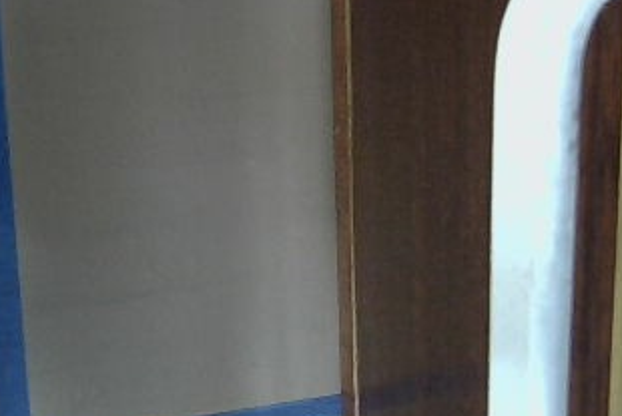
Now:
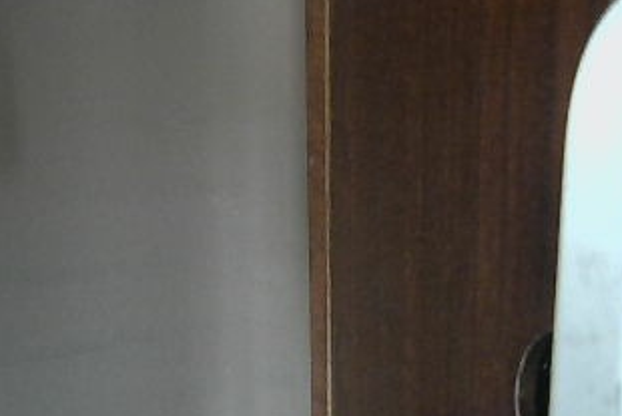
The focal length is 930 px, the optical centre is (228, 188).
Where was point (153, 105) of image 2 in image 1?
[196, 82]
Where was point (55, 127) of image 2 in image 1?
[112, 101]
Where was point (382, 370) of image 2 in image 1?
[397, 311]
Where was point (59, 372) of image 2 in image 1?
[116, 315]
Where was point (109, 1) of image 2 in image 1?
out of view
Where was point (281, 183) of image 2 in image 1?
[310, 151]
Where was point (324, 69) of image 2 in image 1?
[345, 48]
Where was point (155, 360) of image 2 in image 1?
[200, 307]
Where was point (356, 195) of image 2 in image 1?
[373, 158]
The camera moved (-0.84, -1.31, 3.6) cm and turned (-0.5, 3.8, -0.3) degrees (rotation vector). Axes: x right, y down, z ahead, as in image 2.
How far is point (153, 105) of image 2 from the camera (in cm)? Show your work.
Match in image 1: (196, 82)
Lens distortion: small
With the camera's turn undone = (196, 82) rotated by (0.5, -3.8, 0.3) degrees = (135, 73)
Shift in y = 73 - 105 = -32 px
Pixels from centre = 73 - 188 = -115 px
Depth = (focal length · move down - pixels from centre · move ahead) / shift = (930 · (-1.31) - (-115) · 3.6) / (-32) = (-1218.3 - (-414)) / (-32) = -804.3 / (-32) = 25.1 cm
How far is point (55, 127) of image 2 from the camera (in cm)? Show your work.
Match in image 1: (112, 101)
Lens distortion: small
With the camera's turn undone = (112, 101) rotated by (0.5, -3.8, 0.3) degrees = (49, 91)
Shift in y = 91 - 127 = -36 px
Pixels from centre = 91 - 188 = -97 px
Depth = (focal length · move down - pixels from centre · move ahead) / shift = (930 · (-1.31) - (-97) · 3.6) / (-36) = (-1218.3 - (-349.2)) / (-36) = -869.1 / (-36) = 24.1 cm
